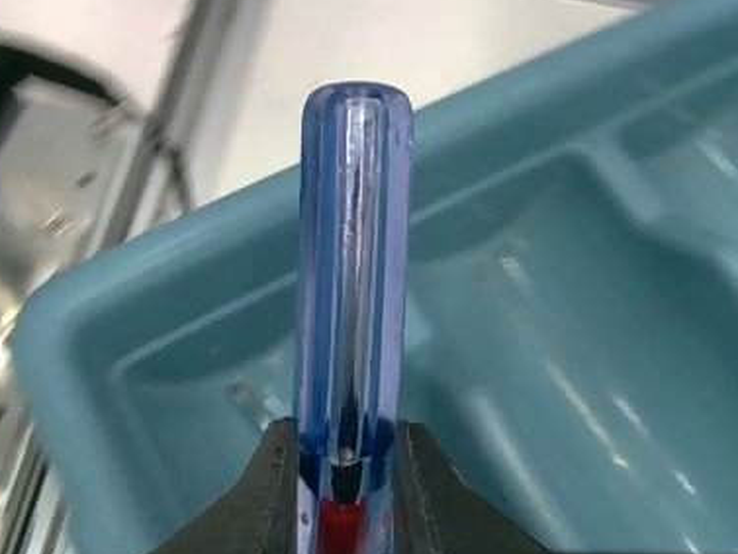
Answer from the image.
Which is nearest the camera out of the surface at (243, 114) and the surface at (566, 482)?
Answer: Measured from the camera, the closer of the surface at (243, 114) and the surface at (566, 482) is the surface at (566, 482).
Give me the depth of the surface at (65, 134). Round it.
Answer: Seen from the camera, the surface at (65, 134) lies at a depth of 33cm.
camera to the surface at (598, 153) distance pls
Round it.
Answer: Looking through the camera, the surface at (598, 153) is about 34cm away.
How far off is the surface at (733, 523) from whoever took this picture? Round it.
Answer: The camera is separated from the surface at (733, 523) by 31cm.
Camera-to-surface at (451, 183) range? Round it.
Answer: Along the camera's viewing axis, the surface at (451, 183) is 31cm out.
For this image, determine the depth of the surface at (668, 325). Round it.
Answer: Looking through the camera, the surface at (668, 325) is about 33cm away.
how far between the surface at (65, 134) and the surface at (668, 325)
Round it.
Answer: In the real scene, the surface at (65, 134) and the surface at (668, 325) are separated by 27cm, point to point.
